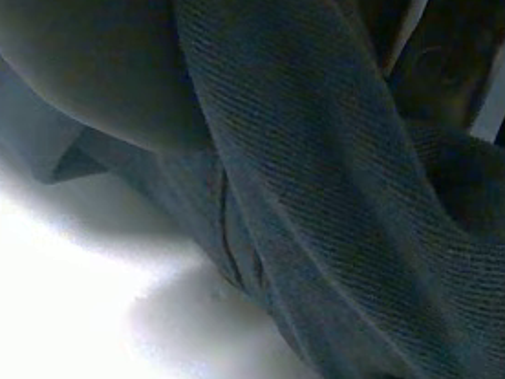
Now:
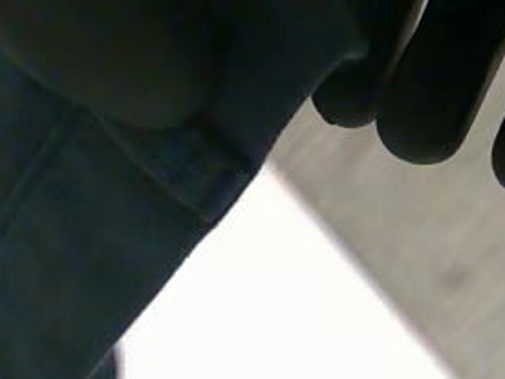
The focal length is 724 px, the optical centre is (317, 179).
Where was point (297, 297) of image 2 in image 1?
out of view
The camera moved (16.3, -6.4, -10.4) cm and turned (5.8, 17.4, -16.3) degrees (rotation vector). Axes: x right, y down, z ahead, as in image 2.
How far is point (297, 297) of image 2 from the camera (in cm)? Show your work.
Same point in image 1: out of view, so can't triangulate
Depth by eye: about 64.0 cm
